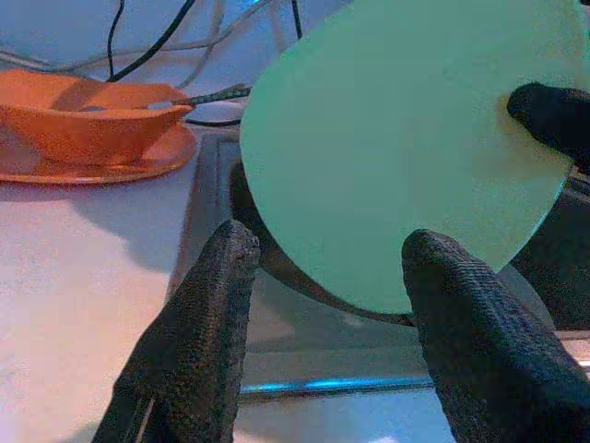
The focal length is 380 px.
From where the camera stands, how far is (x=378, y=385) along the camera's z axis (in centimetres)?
15.2

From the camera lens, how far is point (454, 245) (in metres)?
0.086

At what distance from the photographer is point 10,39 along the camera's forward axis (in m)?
0.435

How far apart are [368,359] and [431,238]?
9.0 centimetres

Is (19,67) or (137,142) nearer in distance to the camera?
(137,142)

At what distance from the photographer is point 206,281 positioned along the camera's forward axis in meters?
0.072

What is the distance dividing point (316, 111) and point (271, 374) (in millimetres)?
171

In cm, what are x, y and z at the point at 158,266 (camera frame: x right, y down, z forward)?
(-8.1, 2.4, 21.3)

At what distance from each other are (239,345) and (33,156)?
1.075 feet

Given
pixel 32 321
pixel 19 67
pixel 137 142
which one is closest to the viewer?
pixel 32 321

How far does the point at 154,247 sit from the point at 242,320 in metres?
0.170

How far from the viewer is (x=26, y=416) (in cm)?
12.8

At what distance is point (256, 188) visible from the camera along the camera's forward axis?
25.9 centimetres

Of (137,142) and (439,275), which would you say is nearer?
(439,275)

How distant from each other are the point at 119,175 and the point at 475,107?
0.260 meters

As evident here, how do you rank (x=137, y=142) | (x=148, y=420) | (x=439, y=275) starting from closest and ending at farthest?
(x=148, y=420) < (x=439, y=275) < (x=137, y=142)

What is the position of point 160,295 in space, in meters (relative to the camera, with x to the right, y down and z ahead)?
(-0.071, 0.036, 0.191)

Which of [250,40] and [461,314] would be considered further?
[250,40]

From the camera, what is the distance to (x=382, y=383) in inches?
6.01

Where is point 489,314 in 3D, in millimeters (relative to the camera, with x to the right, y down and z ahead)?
(33, 15, 64)

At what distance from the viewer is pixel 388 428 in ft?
0.451

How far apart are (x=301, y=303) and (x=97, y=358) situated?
95 millimetres

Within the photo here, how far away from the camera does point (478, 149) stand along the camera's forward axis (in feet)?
0.583
